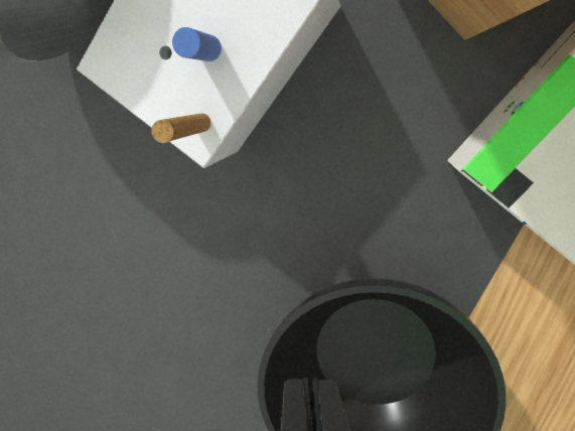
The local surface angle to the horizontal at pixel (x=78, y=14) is 90°.
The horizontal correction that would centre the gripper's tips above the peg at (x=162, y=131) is 2.7in.
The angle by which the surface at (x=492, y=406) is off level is 83°.
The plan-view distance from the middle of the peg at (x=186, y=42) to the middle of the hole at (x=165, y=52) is 0.6in.
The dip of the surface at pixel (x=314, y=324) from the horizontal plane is 49°.
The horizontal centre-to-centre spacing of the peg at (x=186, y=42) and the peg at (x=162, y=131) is 0.9in.
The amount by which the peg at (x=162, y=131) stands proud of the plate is 1.4in.
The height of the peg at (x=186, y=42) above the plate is 0.9in.
